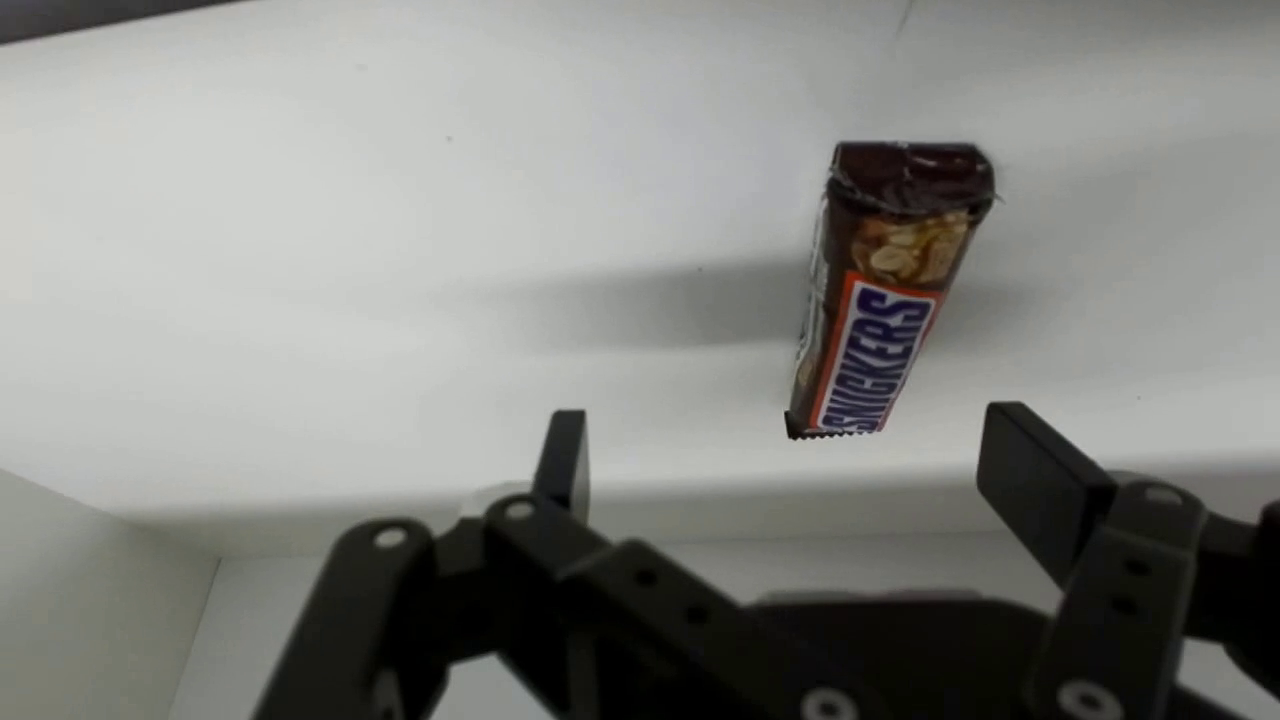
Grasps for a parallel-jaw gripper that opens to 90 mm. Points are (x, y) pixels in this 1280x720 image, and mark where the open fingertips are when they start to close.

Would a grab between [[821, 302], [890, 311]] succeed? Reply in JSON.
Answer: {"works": false, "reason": "too_narrow"}

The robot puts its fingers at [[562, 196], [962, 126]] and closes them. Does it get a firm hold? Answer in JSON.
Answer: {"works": false, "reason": "slips"}

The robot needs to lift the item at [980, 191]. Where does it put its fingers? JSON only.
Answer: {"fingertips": [[762, 309], [951, 309]]}

